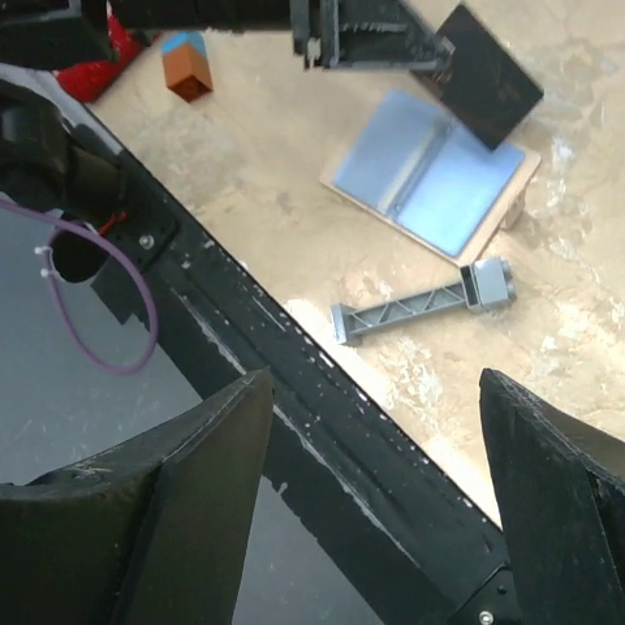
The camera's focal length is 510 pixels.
Sideways, where's the black card @ (490, 94) compared to the fingertips?

Looks like 0.08 meters right.

